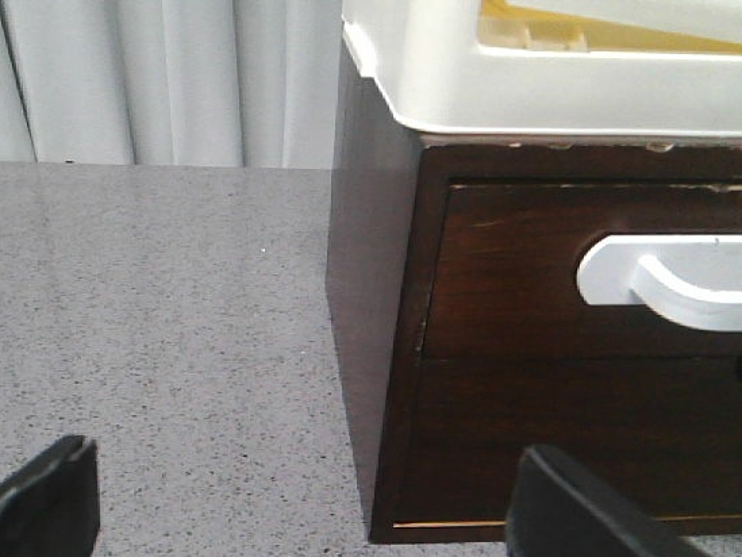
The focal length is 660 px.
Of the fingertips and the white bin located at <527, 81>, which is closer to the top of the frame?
The white bin located at <527, 81> is closer to the top edge than the fingertips.
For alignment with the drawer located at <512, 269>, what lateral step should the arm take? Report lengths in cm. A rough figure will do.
Roughly 8 cm right.
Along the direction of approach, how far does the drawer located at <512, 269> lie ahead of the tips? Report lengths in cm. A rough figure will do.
Approx. 15 cm.
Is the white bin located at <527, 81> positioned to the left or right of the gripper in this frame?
For the white bin located at <527, 81>, it's right.
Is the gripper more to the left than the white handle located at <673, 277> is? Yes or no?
yes
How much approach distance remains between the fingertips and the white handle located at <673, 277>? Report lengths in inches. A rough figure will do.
Around 5 in to go.
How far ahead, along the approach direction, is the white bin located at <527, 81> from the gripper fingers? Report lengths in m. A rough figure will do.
0.14 m ahead.
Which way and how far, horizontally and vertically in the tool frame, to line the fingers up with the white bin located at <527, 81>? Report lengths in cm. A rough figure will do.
Shift 8 cm right and 6 cm up.
